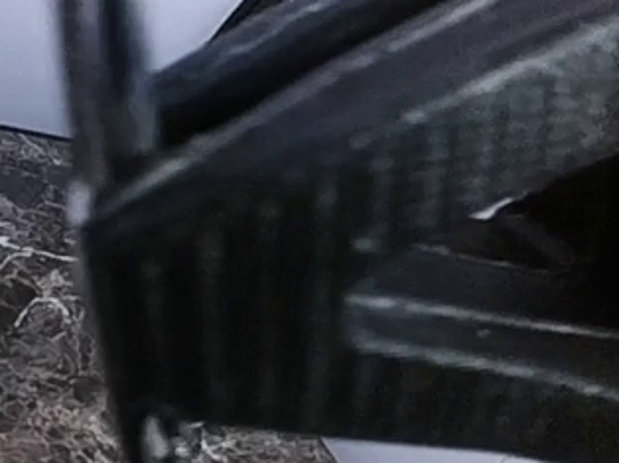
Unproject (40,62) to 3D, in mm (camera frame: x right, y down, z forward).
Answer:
(-251, -165, 595)

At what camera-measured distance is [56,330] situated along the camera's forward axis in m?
0.440

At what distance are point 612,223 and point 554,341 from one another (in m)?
0.026

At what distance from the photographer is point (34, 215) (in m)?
0.518

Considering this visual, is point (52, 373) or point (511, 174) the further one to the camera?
point (52, 373)

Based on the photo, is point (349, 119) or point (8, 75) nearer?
point (349, 119)

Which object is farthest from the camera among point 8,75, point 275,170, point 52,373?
point 8,75

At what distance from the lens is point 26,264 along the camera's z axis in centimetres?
46.6

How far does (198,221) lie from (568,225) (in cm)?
5.9

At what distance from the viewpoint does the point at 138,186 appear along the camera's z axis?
0.039 metres

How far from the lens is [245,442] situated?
0.513 metres

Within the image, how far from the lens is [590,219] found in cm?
7.9

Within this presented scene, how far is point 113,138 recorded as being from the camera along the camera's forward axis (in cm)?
3.9

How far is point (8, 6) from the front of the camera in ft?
1.712

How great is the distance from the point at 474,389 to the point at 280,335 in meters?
0.016

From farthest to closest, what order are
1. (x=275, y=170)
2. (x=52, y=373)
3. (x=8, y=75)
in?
(x=8, y=75)
(x=52, y=373)
(x=275, y=170)

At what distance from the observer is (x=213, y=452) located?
47.3 cm

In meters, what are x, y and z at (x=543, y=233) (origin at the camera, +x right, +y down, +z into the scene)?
(0.031, 0.000, 0.086)

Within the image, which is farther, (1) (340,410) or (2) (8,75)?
(2) (8,75)

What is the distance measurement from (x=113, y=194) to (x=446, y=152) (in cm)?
2.0

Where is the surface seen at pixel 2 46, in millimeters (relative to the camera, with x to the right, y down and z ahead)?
(-269, -171, 548)
